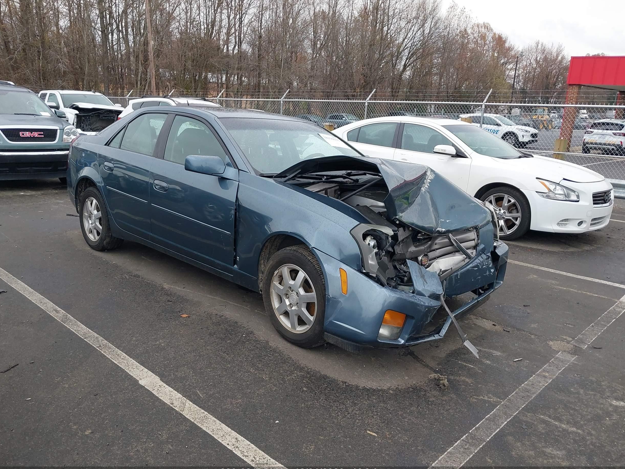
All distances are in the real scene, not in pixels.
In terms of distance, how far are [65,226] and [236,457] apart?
5.42 metres

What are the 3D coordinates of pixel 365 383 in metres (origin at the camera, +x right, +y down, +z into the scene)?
(0.34, 0.97, 3.28)

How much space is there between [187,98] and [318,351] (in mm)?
12773

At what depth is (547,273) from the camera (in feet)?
19.0

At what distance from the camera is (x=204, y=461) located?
2.49 meters

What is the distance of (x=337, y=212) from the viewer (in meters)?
3.50

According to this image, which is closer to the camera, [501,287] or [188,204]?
[188,204]

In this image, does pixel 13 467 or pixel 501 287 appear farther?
pixel 501 287

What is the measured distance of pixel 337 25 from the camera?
1380 inches

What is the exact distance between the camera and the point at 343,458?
2563 mm

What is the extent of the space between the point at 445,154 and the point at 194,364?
530 centimetres

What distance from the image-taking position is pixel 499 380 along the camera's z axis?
3406mm

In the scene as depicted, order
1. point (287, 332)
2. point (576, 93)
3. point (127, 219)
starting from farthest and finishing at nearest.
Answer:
point (576, 93) > point (127, 219) > point (287, 332)

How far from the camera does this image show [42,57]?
105 feet

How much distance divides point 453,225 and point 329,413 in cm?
168

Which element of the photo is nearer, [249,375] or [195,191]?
[249,375]

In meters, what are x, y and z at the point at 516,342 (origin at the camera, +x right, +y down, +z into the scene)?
(1.61, 0.85, 4.00)

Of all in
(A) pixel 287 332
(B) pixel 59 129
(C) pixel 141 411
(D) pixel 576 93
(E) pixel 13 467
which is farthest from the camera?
(D) pixel 576 93

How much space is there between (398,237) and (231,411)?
158 centimetres

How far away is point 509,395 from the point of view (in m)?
3.23

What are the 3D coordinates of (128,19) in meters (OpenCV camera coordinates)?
(-12.32, -14.32, 33.60)

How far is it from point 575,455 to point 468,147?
5.45 meters

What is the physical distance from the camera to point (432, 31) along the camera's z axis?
3797cm
